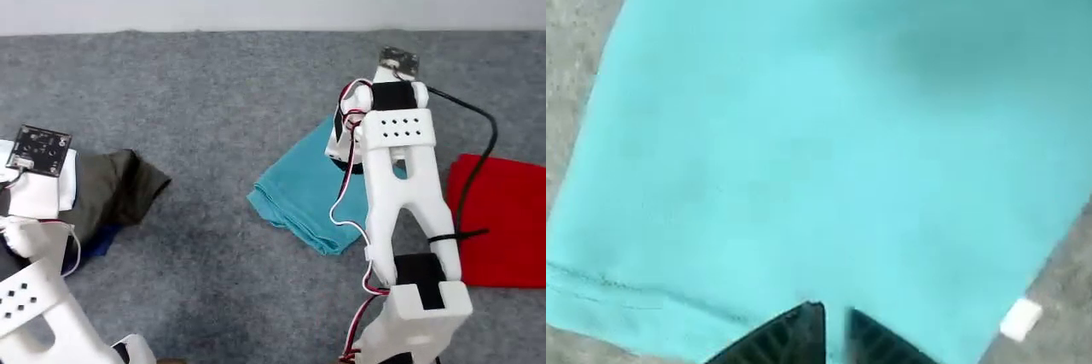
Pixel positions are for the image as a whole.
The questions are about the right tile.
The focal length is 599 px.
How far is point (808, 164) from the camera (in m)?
0.208
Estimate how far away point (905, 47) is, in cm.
19.4
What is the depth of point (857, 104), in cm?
20.0
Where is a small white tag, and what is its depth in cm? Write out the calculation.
Position in the image: (1020, 321)
Endpoints: (1008, 337), (1032, 302)
Span in the image = sqrt((1032 - 1008)^2 + (337 - 302)^2) = 42 px
Actual span ≈ 1.6 cm
Depth = focal length * actual span / span in the image = 599 * 1.6 / 42 = 22.8 cm
